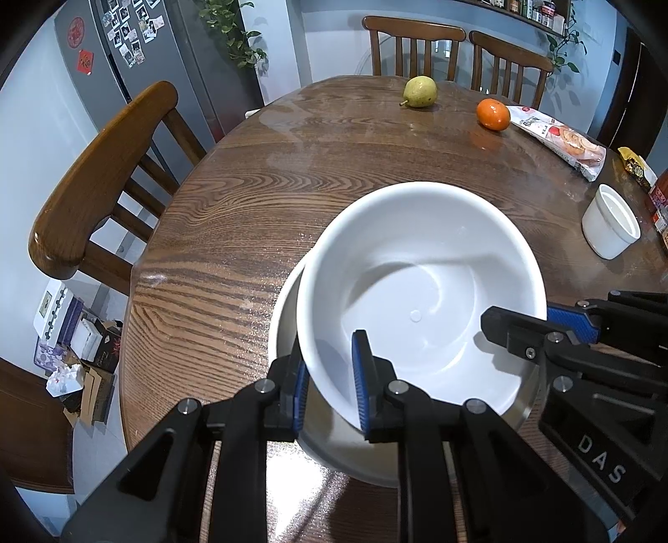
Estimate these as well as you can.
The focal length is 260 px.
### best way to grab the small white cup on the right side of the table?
grip gently by the rim or sides, keep upright

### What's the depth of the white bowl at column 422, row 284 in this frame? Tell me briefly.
About 5.6 inches.

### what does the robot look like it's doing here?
It seems to be stacking or unstacking white dishes on a wooden table.

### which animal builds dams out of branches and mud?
Beavers build dams from branches and mud.

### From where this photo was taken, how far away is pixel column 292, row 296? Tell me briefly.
Maybe 4.9 inches.

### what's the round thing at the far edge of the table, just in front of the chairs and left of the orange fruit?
a yellow-green fruit, maybe a pear

